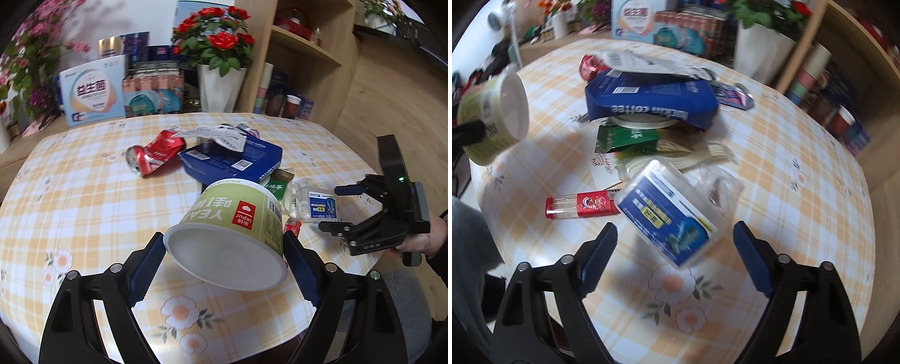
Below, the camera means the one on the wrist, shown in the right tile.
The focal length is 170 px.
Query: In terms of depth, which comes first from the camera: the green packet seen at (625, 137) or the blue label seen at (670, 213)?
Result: blue label
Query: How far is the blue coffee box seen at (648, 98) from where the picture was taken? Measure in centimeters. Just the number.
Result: 16.3
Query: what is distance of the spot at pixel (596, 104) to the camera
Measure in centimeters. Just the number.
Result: 15.1
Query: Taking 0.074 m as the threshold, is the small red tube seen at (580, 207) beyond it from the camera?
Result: yes
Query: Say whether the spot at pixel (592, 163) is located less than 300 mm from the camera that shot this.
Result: yes
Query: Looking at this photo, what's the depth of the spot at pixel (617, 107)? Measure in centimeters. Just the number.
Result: 15.3
